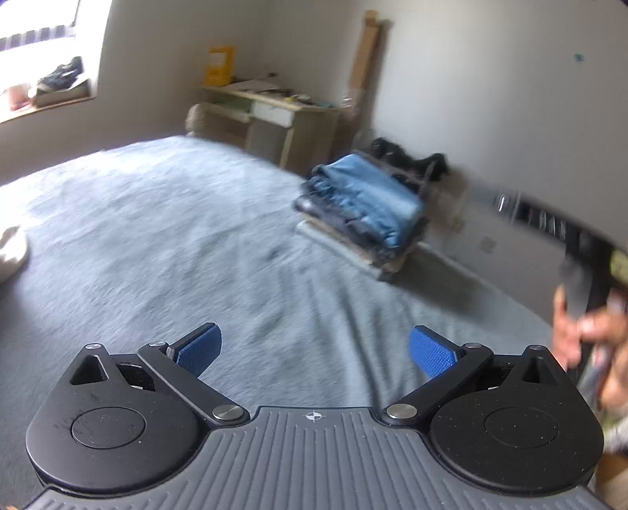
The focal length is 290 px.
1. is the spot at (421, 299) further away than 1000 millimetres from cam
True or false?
False
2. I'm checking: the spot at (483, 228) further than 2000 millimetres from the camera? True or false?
False
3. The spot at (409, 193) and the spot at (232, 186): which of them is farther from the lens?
The spot at (232, 186)
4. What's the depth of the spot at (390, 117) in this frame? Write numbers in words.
One thousand five hundred eighteen millimetres
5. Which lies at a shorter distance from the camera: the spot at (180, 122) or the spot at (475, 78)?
The spot at (475, 78)
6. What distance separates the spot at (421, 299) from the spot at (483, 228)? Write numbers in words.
One thousand one hundred ninety-seven millimetres
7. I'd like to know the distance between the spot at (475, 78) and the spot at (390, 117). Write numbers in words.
Five hundred sixty millimetres
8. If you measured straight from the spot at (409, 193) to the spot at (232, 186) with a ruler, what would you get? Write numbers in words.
Four hundred sixty-six millimetres
